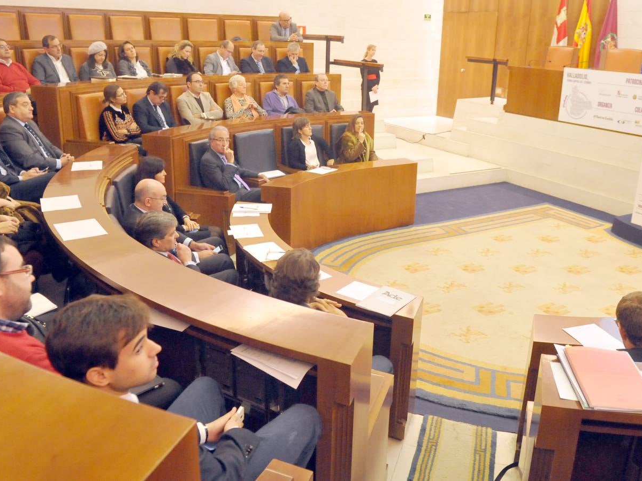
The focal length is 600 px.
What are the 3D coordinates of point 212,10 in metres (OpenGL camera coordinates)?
(-1.66, 3.52, -9.13)

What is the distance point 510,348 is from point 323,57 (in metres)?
7.67

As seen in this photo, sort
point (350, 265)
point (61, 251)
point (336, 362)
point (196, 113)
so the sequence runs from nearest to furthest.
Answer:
point (336, 362)
point (61, 251)
point (350, 265)
point (196, 113)

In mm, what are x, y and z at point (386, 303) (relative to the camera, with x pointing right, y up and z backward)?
(280, -269, -2549)

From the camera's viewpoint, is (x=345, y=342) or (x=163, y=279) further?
(x=163, y=279)

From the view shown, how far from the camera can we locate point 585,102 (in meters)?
6.88

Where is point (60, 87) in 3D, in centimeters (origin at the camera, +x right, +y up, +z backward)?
(-209, 122, -480)

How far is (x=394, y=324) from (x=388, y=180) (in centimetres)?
325

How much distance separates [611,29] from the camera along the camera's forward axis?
8.68 m

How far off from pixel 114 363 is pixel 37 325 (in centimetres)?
86

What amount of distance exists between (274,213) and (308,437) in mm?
3248

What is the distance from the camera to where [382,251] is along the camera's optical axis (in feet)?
17.1

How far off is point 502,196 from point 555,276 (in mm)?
2447

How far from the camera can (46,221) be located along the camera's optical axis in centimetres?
276

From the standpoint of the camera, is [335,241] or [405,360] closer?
[405,360]

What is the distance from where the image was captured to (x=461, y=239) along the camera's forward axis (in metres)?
5.52

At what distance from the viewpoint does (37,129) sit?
417 cm

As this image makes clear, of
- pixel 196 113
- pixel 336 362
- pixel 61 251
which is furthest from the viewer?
pixel 196 113

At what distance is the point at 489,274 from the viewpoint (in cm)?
476

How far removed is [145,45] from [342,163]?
2893mm

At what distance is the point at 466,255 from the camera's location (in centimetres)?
513

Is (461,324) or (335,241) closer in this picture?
(461,324)

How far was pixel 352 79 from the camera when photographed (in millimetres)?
10560
